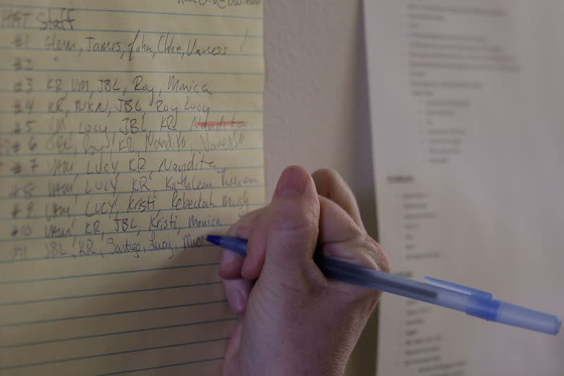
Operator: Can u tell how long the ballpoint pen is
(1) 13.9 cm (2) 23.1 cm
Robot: (1) 13.9 cm
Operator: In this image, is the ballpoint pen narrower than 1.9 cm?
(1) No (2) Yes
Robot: (2) Yes
